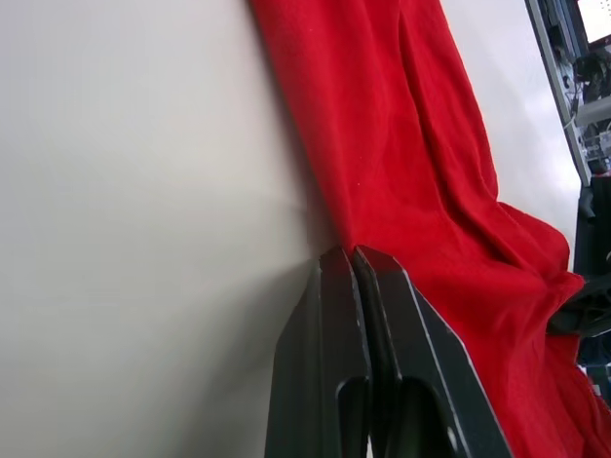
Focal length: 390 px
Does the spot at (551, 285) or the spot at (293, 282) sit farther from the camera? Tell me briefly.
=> The spot at (551, 285).
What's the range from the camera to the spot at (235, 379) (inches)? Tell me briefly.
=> The spot at (235, 379) sits about 3.1 inches away.
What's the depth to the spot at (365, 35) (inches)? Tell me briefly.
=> I'd estimate 4.4 inches.
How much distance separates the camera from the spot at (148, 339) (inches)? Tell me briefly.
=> 2.8 inches or so.
